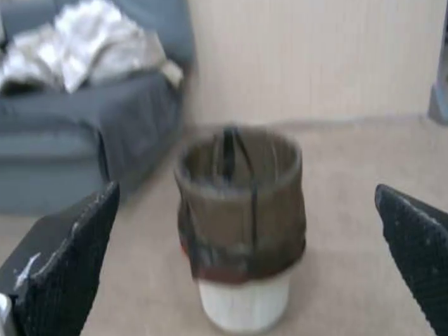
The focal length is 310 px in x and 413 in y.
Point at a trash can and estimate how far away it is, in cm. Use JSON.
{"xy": [238, 175], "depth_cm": 73.5}
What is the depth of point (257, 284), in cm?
55.9
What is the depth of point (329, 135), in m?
1.394
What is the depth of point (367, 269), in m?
0.725
